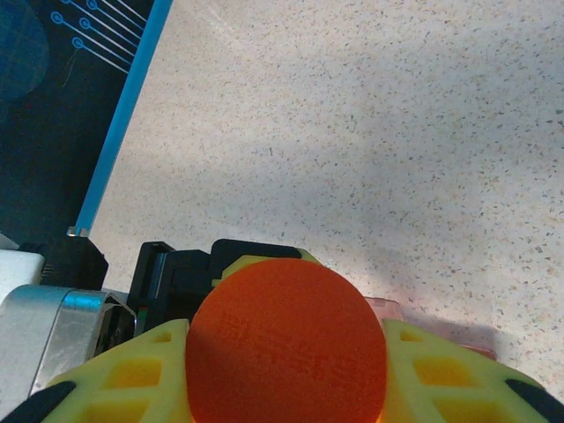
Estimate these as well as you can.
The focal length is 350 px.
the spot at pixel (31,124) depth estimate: 0.568 m
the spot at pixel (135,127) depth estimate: 0.594 m
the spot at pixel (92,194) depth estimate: 0.631 m
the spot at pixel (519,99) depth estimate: 0.273 m
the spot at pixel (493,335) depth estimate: 0.248 m
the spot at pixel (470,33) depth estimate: 0.307 m
